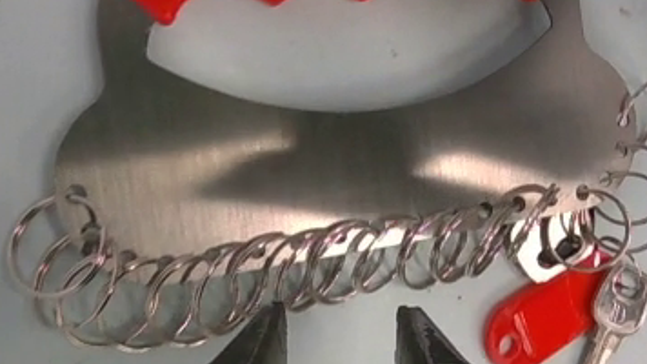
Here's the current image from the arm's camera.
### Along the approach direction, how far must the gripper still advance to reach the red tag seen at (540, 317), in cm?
2.9 centimeters

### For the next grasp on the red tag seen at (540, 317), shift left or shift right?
right

